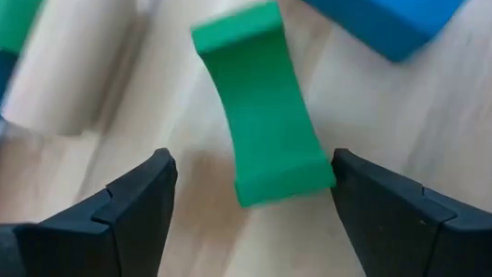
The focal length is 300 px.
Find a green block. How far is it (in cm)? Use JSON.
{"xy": [283, 170], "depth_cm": 8.8}
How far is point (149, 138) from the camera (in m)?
0.129
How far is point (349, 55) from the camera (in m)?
0.116
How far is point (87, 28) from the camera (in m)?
0.110
